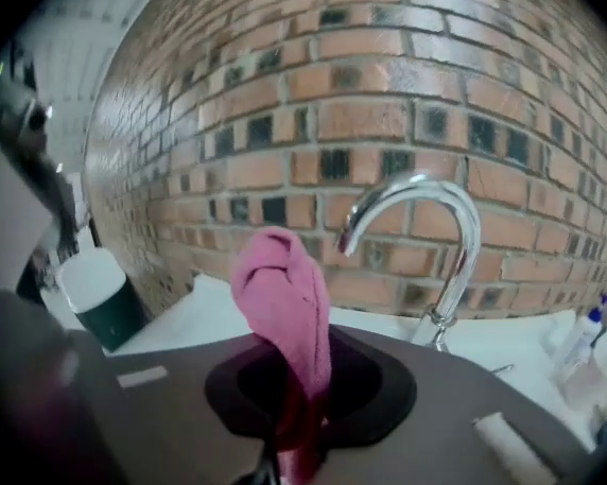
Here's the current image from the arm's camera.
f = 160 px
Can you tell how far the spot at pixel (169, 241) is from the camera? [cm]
about 41.8 centimeters
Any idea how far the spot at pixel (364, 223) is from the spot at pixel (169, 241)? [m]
about 0.545 meters
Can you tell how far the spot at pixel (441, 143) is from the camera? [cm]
about 13.7 centimeters
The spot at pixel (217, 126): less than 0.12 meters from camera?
nope
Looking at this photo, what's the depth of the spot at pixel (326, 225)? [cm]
about 22.9 centimeters
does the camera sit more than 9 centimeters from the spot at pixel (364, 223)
yep
